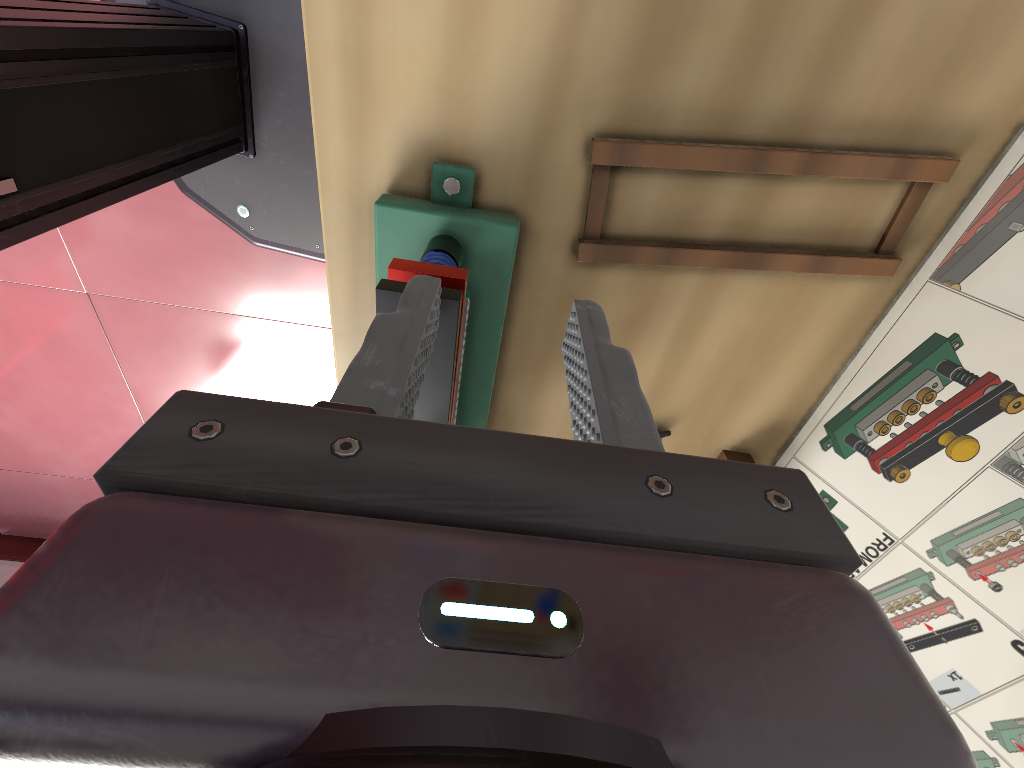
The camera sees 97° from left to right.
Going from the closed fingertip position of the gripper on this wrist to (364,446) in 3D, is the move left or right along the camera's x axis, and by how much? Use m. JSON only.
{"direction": "left", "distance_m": 0.020}

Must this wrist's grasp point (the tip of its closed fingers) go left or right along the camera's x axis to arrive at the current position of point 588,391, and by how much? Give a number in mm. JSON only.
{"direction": "right", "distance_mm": 22}

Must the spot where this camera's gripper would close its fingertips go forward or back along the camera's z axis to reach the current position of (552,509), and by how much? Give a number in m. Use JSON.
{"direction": "back", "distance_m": 0.095}

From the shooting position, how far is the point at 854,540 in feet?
1.157

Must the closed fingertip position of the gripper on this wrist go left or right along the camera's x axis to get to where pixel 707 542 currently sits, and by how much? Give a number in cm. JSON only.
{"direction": "right", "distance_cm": 3.1}

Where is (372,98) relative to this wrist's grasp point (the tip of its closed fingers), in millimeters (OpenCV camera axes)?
(-72, -127, 81)

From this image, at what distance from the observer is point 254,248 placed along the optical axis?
112.3 centimetres

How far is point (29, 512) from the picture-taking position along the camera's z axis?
1788mm

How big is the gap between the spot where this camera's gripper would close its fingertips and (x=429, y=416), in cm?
9.3

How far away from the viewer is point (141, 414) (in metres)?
1.465

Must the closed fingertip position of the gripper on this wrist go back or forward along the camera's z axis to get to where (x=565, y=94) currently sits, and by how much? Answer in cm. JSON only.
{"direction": "forward", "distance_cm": 7.8}

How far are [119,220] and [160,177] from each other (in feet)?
2.423

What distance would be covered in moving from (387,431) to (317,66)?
0.813ft

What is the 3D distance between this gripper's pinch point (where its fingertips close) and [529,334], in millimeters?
168

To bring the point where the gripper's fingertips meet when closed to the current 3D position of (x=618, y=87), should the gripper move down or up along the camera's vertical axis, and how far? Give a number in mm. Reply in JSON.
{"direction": "up", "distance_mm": 130}

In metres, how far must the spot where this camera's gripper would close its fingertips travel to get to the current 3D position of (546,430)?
0.235

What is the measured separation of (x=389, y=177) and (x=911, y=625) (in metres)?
0.471

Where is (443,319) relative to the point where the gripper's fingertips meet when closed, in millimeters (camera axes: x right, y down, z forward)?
(-27, -3, 38)

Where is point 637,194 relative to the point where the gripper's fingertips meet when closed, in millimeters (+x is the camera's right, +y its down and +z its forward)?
(77, -87, 108)

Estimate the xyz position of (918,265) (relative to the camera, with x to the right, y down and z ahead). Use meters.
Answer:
(0.261, -0.076, 0.293)
